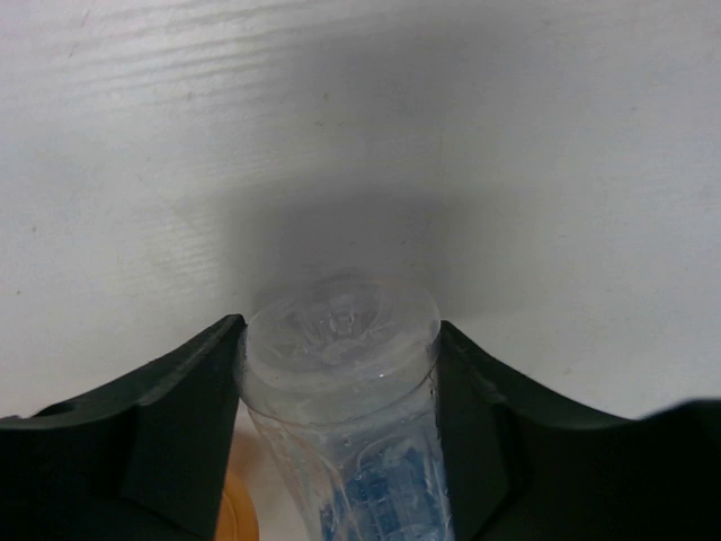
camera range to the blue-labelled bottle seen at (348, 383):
0.144 m
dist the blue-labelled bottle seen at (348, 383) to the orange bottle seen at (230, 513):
0.068 m
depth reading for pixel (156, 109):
0.130 m
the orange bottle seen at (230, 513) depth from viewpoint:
0.157 m
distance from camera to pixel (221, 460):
0.120 m
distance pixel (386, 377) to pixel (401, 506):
0.050 m
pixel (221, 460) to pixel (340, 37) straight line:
0.125 m
